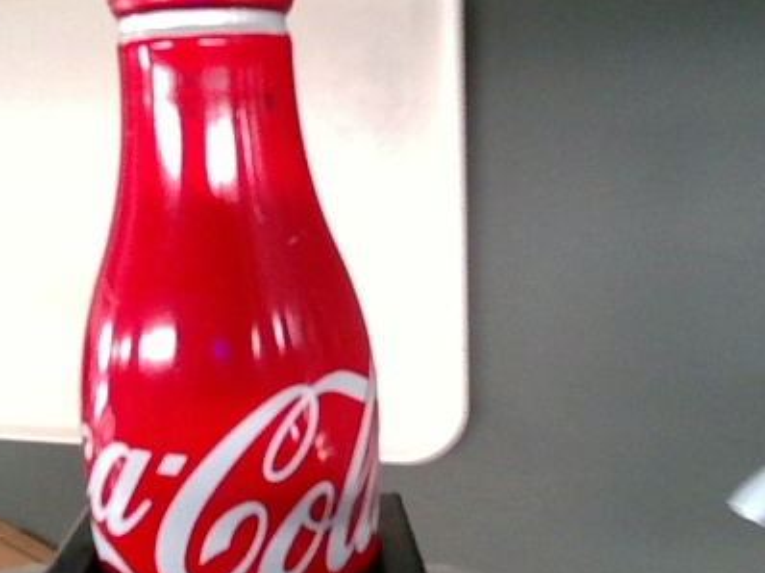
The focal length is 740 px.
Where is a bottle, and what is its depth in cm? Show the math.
Location: (227, 379)
Opposite edges: (91, 305), (358, 305)
Span in pixels = 358 - 91 = 267 px
True span ≈ 3.9 cm
Depth = focal length * true span / span in pixels = 740 * 3.9 / 267 = 10.8 cm
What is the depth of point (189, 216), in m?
0.10
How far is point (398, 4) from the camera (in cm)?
35.9
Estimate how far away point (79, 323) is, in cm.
43.2
